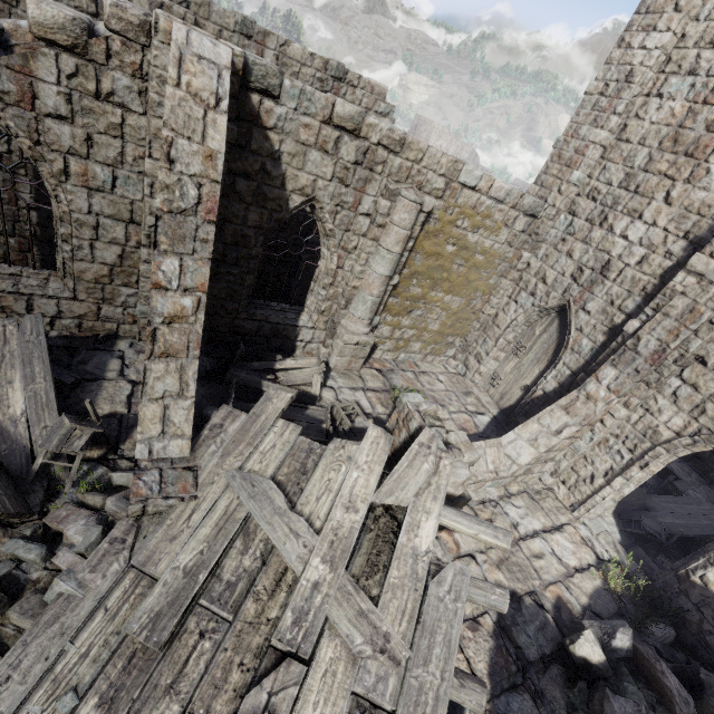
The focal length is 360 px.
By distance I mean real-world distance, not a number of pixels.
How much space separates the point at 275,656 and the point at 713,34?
13774 millimetres

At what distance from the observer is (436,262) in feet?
33.2

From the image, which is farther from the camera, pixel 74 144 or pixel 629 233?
pixel 629 233

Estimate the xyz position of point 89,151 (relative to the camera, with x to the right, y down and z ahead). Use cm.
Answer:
(-450, -346, 601)

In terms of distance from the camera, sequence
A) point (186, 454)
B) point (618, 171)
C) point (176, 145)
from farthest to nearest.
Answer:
point (618, 171), point (186, 454), point (176, 145)

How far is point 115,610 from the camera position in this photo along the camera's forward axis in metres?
4.09

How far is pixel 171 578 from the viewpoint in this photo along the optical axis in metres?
4.24

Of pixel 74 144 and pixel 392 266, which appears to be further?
pixel 392 266

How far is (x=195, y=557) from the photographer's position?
174 inches

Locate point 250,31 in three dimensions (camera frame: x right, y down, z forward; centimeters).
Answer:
(-259, -789, 866)

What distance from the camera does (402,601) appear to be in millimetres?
4348

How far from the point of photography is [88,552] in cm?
447

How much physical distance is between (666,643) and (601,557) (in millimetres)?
1776

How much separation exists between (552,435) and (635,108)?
8331 millimetres

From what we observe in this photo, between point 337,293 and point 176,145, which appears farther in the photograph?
point 337,293

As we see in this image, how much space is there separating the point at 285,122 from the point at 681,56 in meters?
9.12

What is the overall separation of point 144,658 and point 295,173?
7.92 metres

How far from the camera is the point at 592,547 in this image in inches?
340

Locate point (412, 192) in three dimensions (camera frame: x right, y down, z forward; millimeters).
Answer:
(1253, -3734, 8102)

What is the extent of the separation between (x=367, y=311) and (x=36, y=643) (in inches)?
319

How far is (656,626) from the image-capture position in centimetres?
716

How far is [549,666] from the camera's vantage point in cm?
600

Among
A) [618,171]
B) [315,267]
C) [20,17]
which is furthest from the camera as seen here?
[315,267]
